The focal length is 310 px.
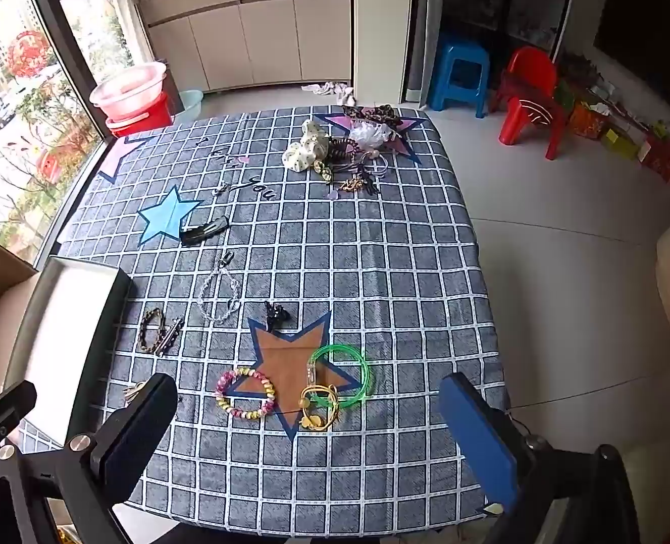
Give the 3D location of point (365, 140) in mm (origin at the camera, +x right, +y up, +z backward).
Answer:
(57, 235, -518)

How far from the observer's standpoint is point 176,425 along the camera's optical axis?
319 millimetres

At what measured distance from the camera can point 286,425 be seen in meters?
0.328

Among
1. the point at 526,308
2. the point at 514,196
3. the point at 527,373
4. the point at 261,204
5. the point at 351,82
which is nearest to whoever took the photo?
the point at 261,204

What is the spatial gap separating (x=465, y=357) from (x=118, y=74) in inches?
72.36

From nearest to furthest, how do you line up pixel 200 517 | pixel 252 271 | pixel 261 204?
pixel 200 517 → pixel 252 271 → pixel 261 204

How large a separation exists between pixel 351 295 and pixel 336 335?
60 millimetres

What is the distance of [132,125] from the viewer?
3.640 feet

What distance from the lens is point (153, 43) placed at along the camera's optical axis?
3.951 ft

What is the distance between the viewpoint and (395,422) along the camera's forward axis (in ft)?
1.087

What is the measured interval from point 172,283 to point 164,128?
0.460 metres

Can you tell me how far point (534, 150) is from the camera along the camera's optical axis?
1482 mm

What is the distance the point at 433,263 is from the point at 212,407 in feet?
1.181

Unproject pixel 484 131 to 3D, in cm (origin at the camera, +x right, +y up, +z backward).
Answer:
(87.5, 81.0, -151.8)

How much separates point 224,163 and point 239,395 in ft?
1.374

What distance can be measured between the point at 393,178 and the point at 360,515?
20.14 inches

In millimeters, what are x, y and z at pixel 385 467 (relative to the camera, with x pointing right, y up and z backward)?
(63, -224, -306)

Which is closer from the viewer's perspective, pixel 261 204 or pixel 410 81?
pixel 261 204

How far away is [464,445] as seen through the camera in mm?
85

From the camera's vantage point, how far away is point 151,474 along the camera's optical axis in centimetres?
28.2

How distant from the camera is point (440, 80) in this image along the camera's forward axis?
1430mm

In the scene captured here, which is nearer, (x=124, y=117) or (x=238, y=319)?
(x=238, y=319)
